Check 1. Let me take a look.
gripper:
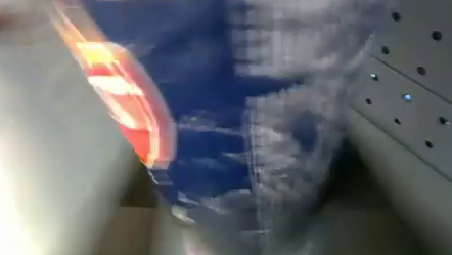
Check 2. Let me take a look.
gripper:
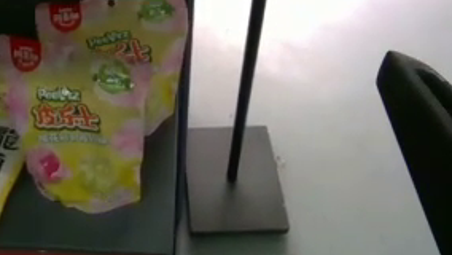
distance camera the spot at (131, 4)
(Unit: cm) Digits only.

57.1

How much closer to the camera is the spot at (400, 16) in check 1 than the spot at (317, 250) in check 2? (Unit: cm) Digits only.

101.3

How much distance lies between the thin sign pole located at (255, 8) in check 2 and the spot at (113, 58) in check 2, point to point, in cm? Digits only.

42.7

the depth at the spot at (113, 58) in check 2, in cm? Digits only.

51.5

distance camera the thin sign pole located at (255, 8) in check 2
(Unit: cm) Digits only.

88.9

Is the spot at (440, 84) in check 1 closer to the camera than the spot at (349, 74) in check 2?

Yes.

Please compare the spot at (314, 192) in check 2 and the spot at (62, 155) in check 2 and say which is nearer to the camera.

spot at (62, 155) in check 2

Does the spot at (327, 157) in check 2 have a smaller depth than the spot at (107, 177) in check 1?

No.

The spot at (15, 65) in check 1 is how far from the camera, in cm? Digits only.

34.8

